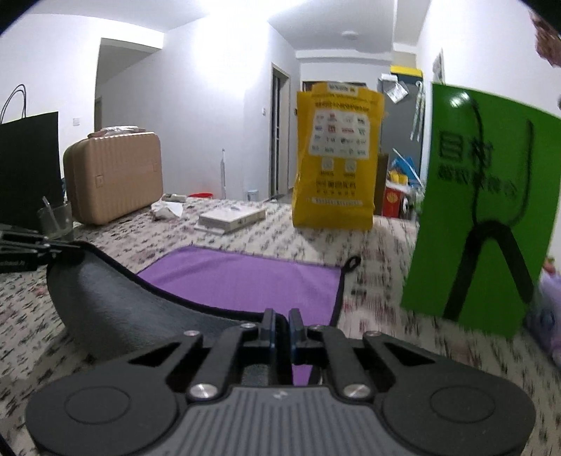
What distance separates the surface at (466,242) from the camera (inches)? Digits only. 9.1
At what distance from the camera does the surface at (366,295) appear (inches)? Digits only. 12.7
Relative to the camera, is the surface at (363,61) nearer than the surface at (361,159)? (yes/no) No
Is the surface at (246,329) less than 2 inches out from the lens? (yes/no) No
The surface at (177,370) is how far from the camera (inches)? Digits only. 2.5
